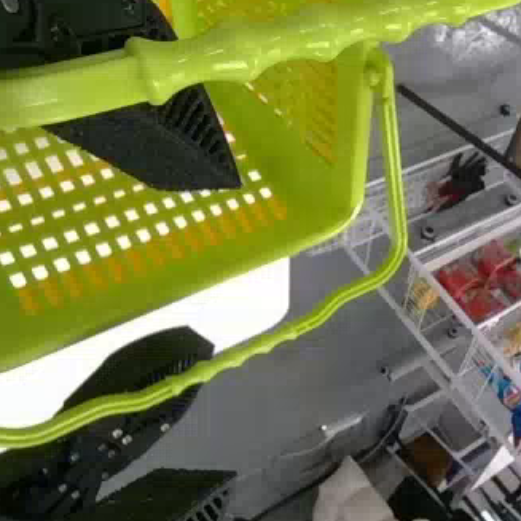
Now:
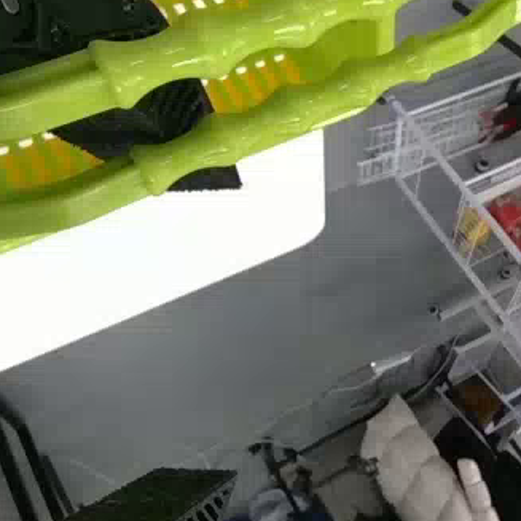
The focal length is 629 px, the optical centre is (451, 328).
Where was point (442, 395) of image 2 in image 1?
[393, 455]
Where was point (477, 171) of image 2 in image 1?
[423, 237]
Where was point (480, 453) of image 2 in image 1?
[434, 512]
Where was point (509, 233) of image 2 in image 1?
[457, 299]
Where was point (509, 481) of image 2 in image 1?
out of view
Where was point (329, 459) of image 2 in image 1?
out of view
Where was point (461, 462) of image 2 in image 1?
out of view
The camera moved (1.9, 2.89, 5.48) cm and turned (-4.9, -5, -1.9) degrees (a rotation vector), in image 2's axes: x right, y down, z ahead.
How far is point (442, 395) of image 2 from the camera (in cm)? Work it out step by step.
Same point in image 1: (393, 455)
Lens distortion: small
With the camera's turn undone = (393, 455) rotated by (4.9, 5, 1.9) degrees = (445, 398)
Disparity in x = 445 − 442 = 3 px, too small to triangulate
Estimated depth ≈ 405.1 cm
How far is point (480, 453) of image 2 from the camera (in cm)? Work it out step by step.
Same point in image 1: (434, 512)
Lens distortion: small
With the camera's turn undone = (434, 512) rotated by (4.9, 5, 1.9) degrees = (484, 455)
Disparity in x = 484 − 480 = 4 px, too small to triangulate
Estimated depth ≈ 342.8 cm
